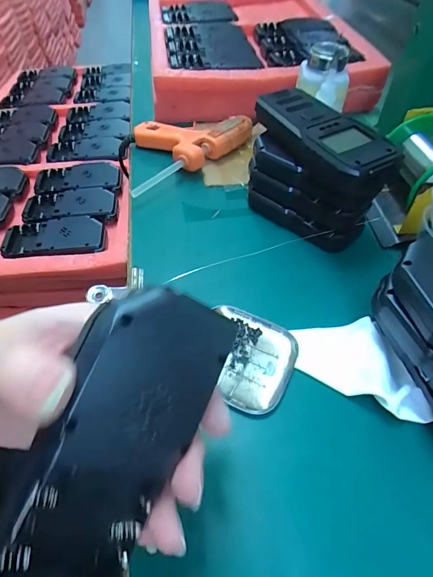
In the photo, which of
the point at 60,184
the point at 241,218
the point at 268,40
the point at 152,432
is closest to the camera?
the point at 152,432

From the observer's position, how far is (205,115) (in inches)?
18.88

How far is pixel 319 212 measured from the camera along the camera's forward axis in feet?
1.08

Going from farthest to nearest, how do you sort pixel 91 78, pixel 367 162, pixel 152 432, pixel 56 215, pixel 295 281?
pixel 91 78
pixel 56 215
pixel 295 281
pixel 367 162
pixel 152 432

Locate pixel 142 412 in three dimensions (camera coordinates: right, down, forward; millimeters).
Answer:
(-28, 46, 137)

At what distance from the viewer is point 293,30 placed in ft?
1.82

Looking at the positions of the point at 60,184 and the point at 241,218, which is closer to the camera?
the point at 241,218

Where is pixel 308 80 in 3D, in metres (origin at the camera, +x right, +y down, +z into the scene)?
(0.098, -0.222, 0.387)

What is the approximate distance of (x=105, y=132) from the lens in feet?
1.87

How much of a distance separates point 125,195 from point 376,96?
1.211ft

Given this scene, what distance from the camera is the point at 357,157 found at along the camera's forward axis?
27.7cm

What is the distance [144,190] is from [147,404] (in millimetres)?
275

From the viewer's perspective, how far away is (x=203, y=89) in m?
0.45

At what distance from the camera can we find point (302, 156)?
299 mm

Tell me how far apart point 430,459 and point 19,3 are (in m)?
2.46

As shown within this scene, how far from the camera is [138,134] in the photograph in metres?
0.43

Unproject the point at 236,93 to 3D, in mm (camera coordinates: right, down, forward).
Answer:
(25, -246, 456)

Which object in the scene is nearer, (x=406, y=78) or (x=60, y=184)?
(x=406, y=78)

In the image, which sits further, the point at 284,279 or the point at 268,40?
the point at 268,40

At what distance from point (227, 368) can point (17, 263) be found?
0.29 meters

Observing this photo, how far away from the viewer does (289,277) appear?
330 millimetres

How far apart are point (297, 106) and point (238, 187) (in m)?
0.10

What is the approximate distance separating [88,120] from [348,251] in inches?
19.61
